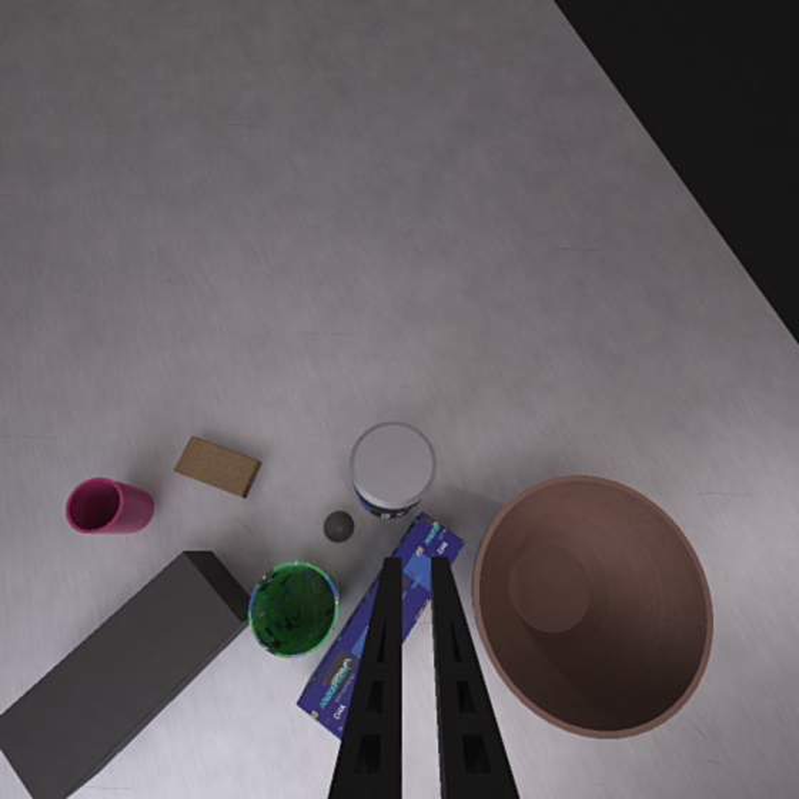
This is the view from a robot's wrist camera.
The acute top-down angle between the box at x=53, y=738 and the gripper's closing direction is 44°.
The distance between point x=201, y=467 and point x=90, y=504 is 9.5 cm.
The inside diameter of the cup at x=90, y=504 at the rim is 4.0 cm.
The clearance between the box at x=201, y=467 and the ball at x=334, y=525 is 8.1 cm.
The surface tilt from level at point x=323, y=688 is 0°.
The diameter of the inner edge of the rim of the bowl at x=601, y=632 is 17.2 cm.
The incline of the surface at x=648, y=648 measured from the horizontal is 63°.
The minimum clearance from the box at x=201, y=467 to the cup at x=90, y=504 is 3.2 cm.
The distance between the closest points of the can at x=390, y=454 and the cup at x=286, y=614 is 5.9 cm.
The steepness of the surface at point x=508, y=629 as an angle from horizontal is 55°.
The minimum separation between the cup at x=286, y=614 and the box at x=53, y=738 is 1.4 cm.
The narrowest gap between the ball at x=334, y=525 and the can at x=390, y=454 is 1.5 cm.
